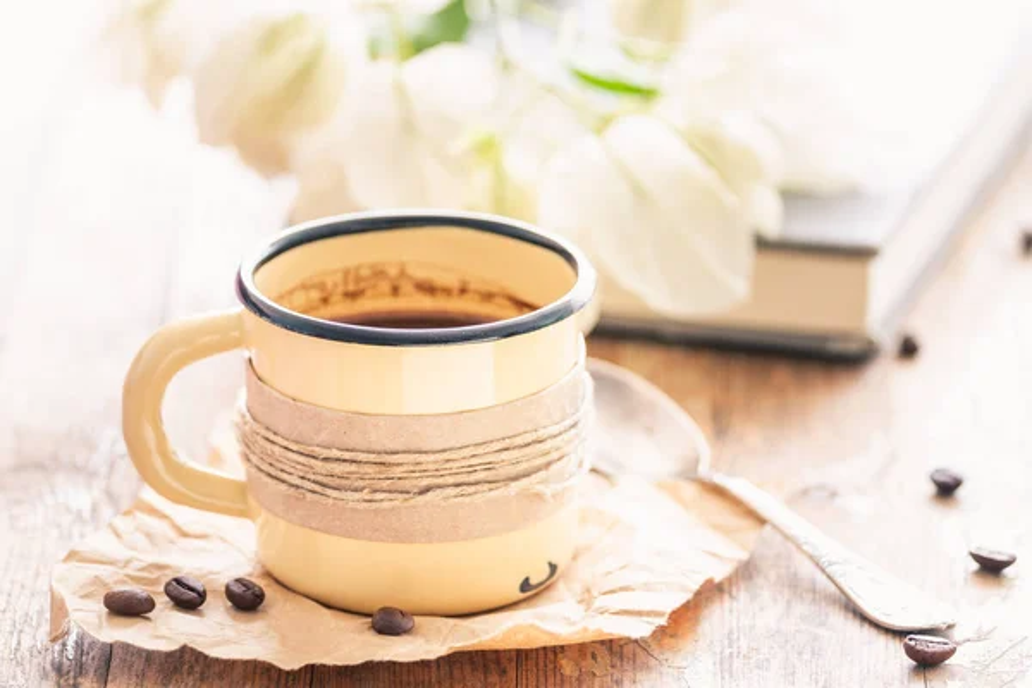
In reality, the yellow enamel mug located at column 384, row 380 is 10.1cm wide.
From the camera's viewpoint, the closer of the white spoon and the yellow enamel mug located at column 384, row 380 is the yellow enamel mug.
The photo places the black mug rim at a depth of 48.9cm.
If the black mug rim and the crumpled kraft paper were placed side by side, the bigger would be the crumpled kraft paper.
The crumpled kraft paper is at a depth of 50.7cm.
The object referred to as the twine wrapped around mug located at column 415, row 465 is roughly 7.6cm long.
